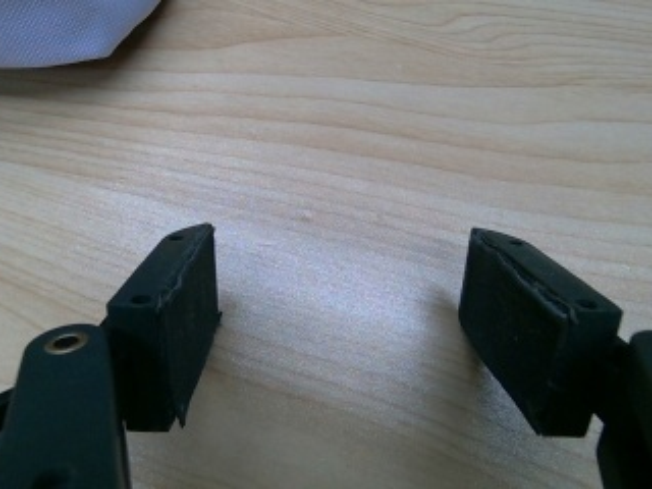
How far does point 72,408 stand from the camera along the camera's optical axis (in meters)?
0.050

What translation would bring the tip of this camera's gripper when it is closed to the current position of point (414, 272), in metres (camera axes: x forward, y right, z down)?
(0.002, 0.020, 0.001)

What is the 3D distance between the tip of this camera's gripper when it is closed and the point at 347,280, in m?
0.004

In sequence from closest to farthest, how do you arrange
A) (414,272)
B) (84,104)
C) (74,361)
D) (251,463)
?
(74,361)
(251,463)
(414,272)
(84,104)

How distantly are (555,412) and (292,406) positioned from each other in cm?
5.2

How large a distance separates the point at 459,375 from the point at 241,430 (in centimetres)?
5.0

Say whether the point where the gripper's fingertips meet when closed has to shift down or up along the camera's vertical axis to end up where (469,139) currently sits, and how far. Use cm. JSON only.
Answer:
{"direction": "up", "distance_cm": 3.9}

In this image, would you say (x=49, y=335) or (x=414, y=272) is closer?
(x=49, y=335)

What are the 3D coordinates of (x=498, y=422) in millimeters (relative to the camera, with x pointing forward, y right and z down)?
(98, 37, 39)

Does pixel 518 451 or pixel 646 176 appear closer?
pixel 518 451

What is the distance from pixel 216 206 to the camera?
12.1cm

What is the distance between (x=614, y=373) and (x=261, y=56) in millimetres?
136

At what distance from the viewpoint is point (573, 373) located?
0.221 ft

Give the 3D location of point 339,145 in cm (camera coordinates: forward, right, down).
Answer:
(13.4, 0.4, -3.0)

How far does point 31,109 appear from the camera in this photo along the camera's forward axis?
0.443ft

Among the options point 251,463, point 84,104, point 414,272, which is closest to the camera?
point 251,463

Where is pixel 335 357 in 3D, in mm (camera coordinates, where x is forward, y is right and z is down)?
(103, 2, 26)

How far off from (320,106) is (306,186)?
1.24 inches

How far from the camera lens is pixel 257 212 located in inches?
4.77

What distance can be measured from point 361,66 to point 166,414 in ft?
0.417

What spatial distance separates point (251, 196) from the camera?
12.3 centimetres

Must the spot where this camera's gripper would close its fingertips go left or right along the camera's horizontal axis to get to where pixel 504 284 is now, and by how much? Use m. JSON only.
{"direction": "right", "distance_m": 0.028}

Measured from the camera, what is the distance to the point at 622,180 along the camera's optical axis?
0.133 m

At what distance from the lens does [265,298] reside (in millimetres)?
109

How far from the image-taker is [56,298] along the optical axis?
4.16 inches

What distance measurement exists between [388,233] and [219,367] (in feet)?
0.181

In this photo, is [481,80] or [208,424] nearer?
[208,424]
